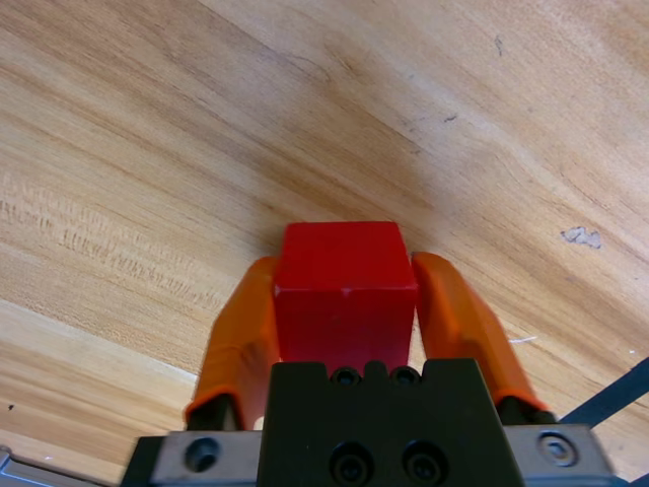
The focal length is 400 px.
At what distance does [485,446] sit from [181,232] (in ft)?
0.394

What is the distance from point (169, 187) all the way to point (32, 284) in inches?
2.98

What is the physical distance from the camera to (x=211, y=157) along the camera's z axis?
0.433ft

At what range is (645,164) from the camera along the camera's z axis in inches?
5.25

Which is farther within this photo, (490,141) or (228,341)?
(490,141)

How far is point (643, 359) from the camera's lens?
0.181 metres

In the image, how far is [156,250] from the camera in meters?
0.150

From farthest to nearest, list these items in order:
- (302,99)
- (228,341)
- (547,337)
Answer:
(547,337), (302,99), (228,341)

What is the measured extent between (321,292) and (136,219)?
7.8cm

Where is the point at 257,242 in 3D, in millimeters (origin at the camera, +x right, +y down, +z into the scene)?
(-25, -1, 149)

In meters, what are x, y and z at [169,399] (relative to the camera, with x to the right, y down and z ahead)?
(-0.075, 0.075, 0.194)

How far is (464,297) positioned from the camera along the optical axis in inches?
4.33

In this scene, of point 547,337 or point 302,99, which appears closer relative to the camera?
point 302,99

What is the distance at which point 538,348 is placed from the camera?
17.7 centimetres

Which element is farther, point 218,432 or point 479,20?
point 479,20

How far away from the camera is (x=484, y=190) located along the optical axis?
13.8 centimetres

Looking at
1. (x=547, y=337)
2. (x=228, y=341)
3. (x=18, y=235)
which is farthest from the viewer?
(x=547, y=337)

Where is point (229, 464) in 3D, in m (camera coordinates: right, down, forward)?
(-0.017, 0.039, 0.072)

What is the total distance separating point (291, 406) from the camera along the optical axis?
0.235ft

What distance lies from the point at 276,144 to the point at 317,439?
9.3 cm

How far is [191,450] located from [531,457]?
0.202 feet

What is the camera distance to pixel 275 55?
0.116 m

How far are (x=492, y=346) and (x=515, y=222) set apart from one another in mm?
67
